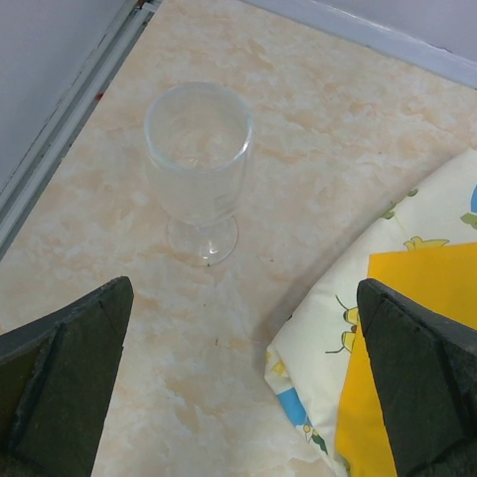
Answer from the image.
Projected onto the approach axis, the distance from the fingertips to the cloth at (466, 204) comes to 7.0 in.
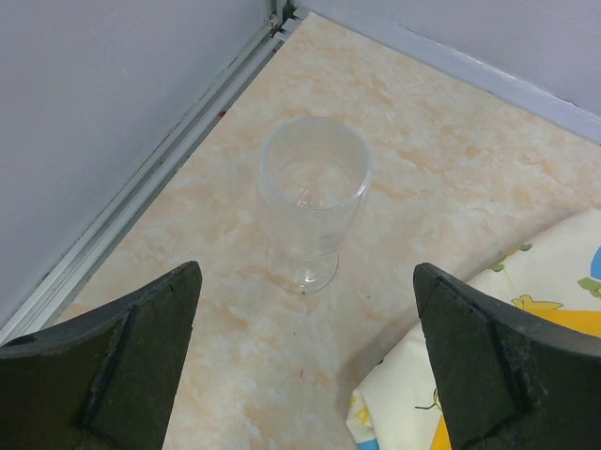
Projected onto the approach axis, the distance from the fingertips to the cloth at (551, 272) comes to 3.7 in.
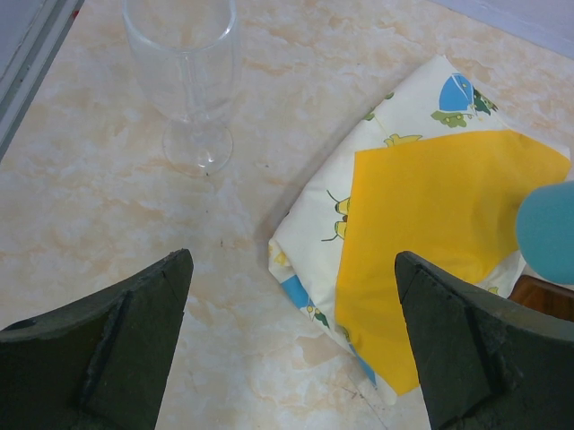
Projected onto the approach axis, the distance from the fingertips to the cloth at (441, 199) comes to 5.9 in.
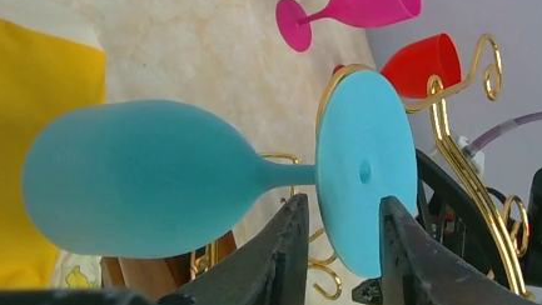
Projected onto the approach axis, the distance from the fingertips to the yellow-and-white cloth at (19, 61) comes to 5.2 in.
